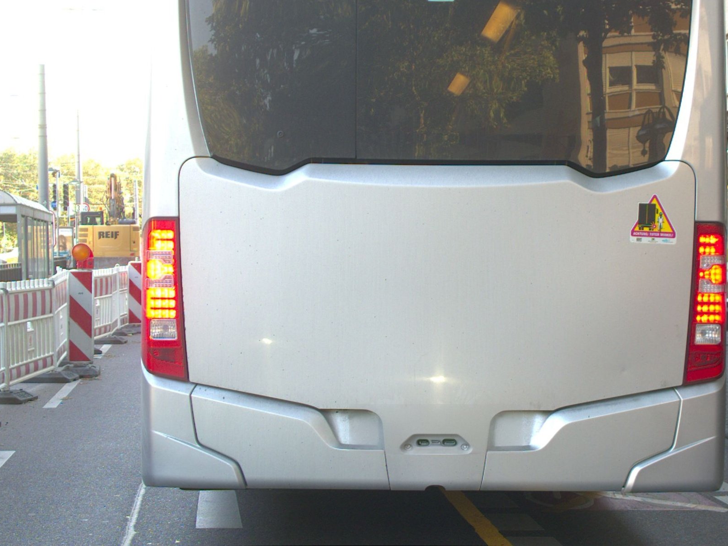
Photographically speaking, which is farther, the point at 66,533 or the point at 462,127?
the point at 66,533

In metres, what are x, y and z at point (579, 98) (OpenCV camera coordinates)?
(0.89, -0.71, 6.41)

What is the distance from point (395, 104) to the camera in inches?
255

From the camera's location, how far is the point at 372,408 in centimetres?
650

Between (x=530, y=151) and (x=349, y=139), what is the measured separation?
0.75 meters

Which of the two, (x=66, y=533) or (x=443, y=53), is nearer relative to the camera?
(x=443, y=53)

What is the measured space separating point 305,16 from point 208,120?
595 mm

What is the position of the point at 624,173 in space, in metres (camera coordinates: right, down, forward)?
(1.08, -0.41, 6.47)

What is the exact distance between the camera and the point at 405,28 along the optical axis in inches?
256

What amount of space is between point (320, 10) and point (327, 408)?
165 centimetres

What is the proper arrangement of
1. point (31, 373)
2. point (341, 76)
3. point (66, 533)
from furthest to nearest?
point (31, 373)
point (66, 533)
point (341, 76)

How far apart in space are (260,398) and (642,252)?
1696mm

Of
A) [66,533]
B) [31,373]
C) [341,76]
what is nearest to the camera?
[341,76]

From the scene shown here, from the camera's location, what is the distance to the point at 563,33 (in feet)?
21.3

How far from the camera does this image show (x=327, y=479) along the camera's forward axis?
6466 mm

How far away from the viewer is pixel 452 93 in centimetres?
641

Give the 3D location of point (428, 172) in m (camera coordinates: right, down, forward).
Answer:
(0.27, -0.41, 6.44)

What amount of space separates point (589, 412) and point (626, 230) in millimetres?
766

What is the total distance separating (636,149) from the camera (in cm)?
648

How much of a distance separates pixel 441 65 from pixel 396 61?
0.69 ft

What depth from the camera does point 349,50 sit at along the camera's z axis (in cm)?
647

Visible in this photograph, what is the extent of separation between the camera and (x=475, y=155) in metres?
6.44

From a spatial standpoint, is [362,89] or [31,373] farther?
[31,373]
